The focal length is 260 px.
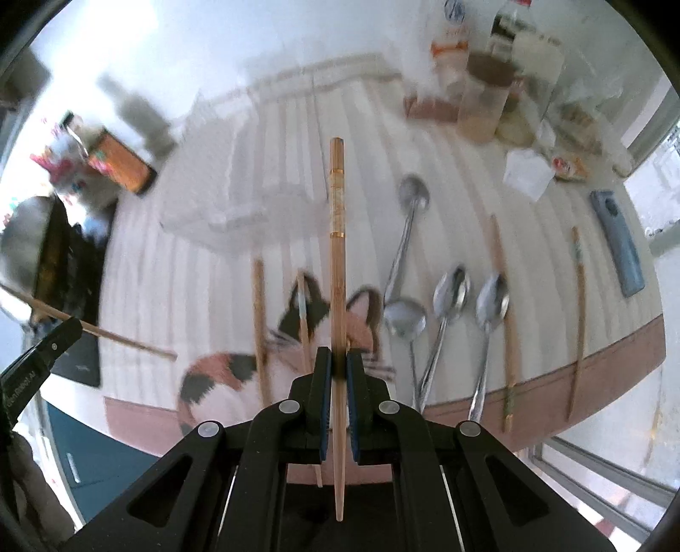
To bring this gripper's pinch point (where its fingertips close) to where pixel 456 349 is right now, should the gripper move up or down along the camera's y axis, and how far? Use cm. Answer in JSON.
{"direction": "down", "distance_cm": 2.4}

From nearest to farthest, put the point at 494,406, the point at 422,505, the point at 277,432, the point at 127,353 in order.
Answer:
the point at 422,505 < the point at 277,432 < the point at 494,406 < the point at 127,353

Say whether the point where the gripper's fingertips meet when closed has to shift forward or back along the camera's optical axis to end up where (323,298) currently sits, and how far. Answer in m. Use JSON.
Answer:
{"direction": "forward", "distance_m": 0.140}

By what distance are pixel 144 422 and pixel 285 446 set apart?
39.5cm

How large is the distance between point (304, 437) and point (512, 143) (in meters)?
0.395

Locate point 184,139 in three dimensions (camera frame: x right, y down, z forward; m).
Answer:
(-0.297, -0.280, 0.369)

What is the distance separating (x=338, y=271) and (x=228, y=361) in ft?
0.740

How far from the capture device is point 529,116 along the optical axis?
24.4cm

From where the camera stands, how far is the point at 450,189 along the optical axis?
0.269m

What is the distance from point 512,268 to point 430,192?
12.6 cm

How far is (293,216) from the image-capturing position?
0.295 meters

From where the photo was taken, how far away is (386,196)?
0.918 ft

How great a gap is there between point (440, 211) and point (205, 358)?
0.324 meters

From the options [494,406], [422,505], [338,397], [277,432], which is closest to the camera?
[422,505]

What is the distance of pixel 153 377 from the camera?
0.946 feet

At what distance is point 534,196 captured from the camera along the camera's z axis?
0.810ft

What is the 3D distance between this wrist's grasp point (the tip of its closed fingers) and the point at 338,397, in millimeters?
19

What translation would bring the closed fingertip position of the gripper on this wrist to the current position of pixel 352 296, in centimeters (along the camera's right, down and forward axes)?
(0.9, -2.9, 13.6)

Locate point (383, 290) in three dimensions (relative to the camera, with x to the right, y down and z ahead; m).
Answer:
(0.041, 0.002, 0.261)

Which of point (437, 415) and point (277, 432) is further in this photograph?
point (437, 415)

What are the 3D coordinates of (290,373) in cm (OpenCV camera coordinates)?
(-5.4, 8.9, 26.0)

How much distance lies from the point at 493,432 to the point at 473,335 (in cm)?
11.1

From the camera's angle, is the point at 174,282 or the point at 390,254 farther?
the point at 174,282

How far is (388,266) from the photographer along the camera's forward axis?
0.868 ft

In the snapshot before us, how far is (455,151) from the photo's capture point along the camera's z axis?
0.277m

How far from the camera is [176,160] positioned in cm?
36.5

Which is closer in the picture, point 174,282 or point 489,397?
point 489,397
